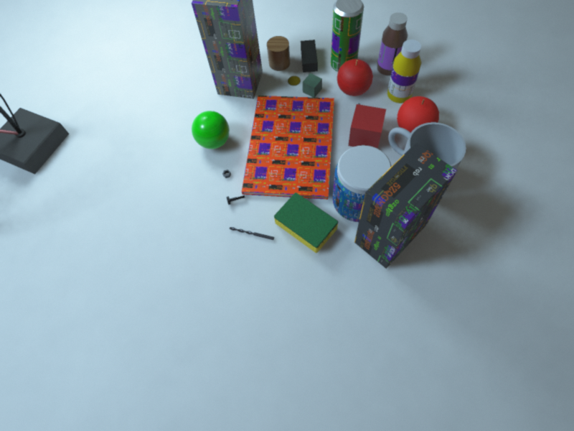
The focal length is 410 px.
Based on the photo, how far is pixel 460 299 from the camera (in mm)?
601

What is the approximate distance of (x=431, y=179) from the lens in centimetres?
51.0

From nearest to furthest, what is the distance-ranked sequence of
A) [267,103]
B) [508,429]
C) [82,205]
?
1. [508,429]
2. [82,205]
3. [267,103]

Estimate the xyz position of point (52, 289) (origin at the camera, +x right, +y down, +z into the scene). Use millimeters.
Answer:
(-369, 117, 645)

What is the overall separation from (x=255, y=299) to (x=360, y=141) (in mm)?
325

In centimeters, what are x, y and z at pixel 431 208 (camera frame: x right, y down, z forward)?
(20.0, -0.9, 56.8)

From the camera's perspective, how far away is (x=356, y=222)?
2.190ft

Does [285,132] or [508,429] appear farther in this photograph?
[285,132]

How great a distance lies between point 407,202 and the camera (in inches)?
19.60

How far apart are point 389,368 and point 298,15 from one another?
74.3 centimetres

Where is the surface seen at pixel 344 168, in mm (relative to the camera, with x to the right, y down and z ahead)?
(84, -68, 594)

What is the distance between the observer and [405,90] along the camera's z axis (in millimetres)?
745

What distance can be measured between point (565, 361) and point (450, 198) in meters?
0.278

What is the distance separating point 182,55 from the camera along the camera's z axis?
2.843ft

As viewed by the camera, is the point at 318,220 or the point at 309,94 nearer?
the point at 318,220

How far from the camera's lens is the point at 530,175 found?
2.258 ft

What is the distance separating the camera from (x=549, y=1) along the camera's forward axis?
87.7 centimetres

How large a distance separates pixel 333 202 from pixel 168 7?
24.96 inches

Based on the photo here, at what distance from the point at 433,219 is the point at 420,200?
18.2 cm

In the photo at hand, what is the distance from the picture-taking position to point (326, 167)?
2.318 feet

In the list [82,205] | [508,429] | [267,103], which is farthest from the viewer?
[267,103]

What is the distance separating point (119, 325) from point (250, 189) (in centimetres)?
29.4

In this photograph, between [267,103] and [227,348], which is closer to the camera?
[227,348]
